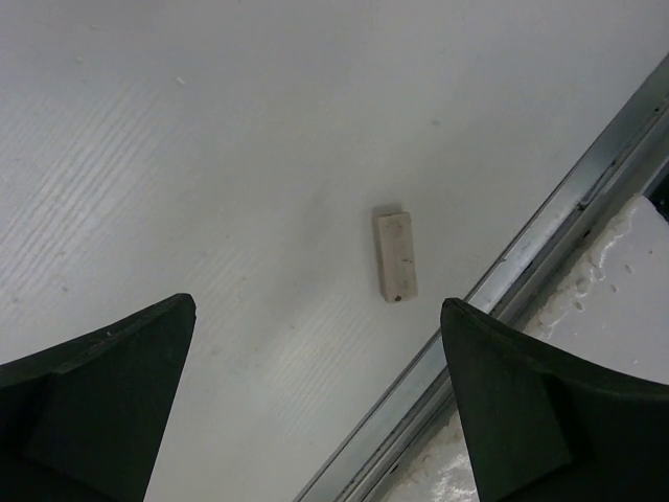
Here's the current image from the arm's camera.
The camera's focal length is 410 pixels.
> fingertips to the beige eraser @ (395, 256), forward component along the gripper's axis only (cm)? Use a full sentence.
The approach depth from the fingertips to the beige eraser @ (395, 256) is about 7.5 centimeters.
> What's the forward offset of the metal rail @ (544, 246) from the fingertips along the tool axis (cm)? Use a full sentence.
Counting only the direction the gripper points, the metal rail @ (544, 246) is ahead of the jaw tips by 10.4 centimeters.
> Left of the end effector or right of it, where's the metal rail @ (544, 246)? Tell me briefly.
Measured against the claw, the metal rail @ (544, 246) lies right.
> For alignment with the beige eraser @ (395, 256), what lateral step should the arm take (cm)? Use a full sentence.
The lateral offset of the beige eraser @ (395, 256) from the gripper fingertips is 4.4 centimeters right.
